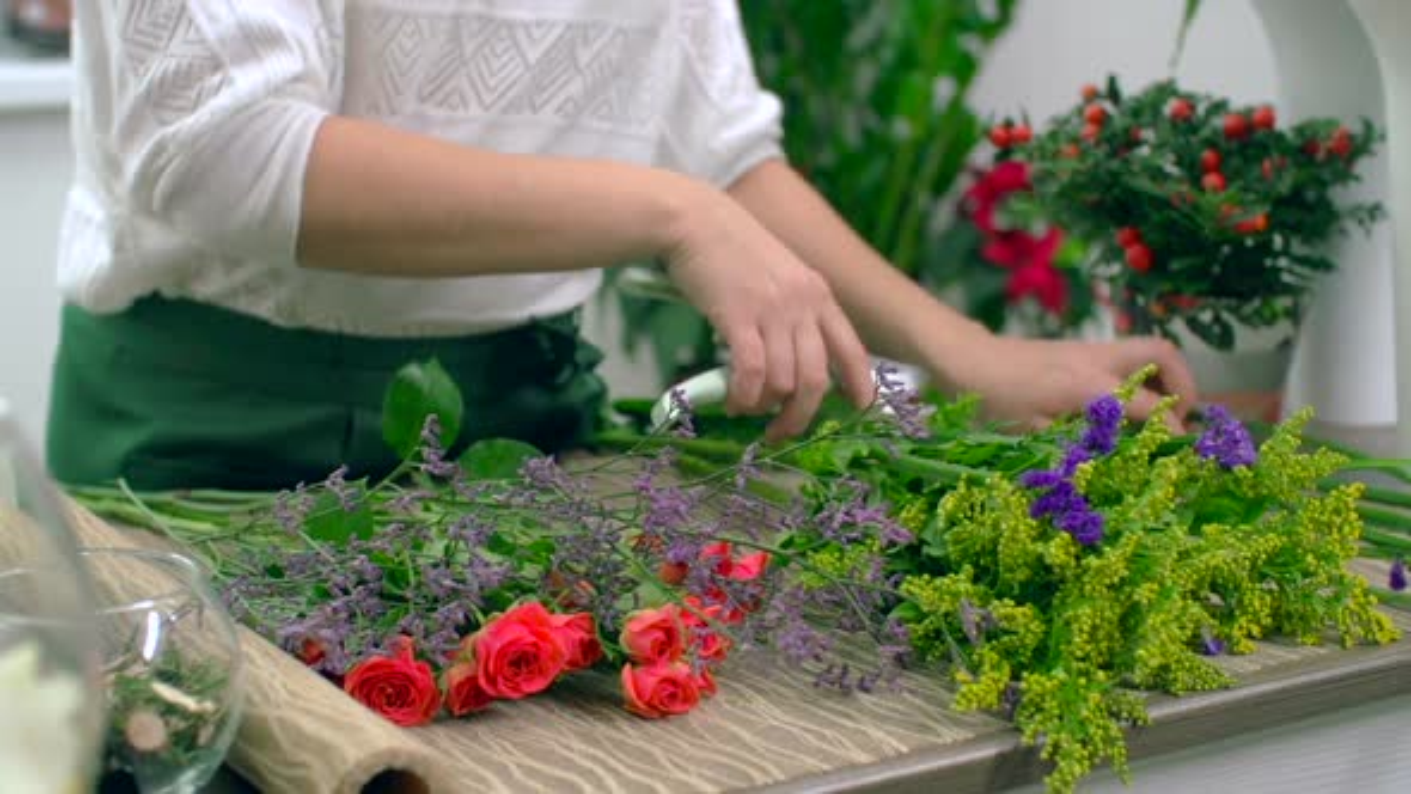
- How big is the flower pot at (1232, 367) along its longest side? Use m.
= 0.12
